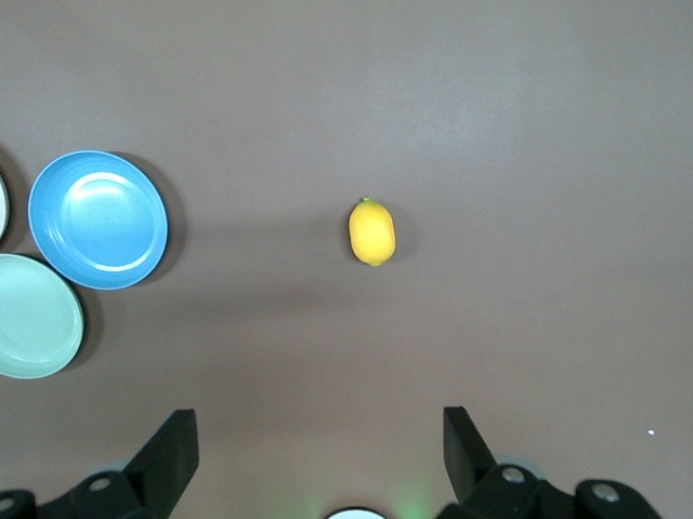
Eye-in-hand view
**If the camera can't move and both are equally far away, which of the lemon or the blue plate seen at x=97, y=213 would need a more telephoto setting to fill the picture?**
the lemon

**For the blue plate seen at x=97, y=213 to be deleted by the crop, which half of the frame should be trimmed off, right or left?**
left

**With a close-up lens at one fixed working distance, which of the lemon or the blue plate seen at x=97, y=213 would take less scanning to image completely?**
the lemon

